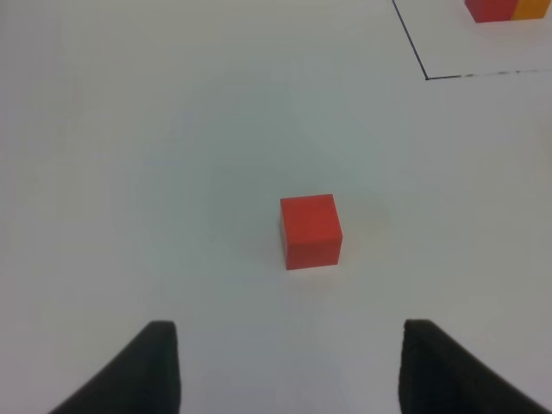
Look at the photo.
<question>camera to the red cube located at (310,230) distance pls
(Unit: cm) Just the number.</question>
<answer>35.2</answer>
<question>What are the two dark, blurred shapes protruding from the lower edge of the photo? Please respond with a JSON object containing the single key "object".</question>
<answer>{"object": "gripper fingers"}</answer>
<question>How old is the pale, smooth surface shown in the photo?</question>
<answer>The age of the surface cannot be determined from the photo.</answer>
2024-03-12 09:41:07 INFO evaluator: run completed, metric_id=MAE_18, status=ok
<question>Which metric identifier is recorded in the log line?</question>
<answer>The recorded metric identifier is MAE_18.</answer>
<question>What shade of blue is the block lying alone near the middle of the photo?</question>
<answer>It is red, not blue.</answer>
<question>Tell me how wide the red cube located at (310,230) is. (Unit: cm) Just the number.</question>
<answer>4.0</answer>
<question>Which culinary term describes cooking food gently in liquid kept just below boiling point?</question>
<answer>Simmering.</answer>
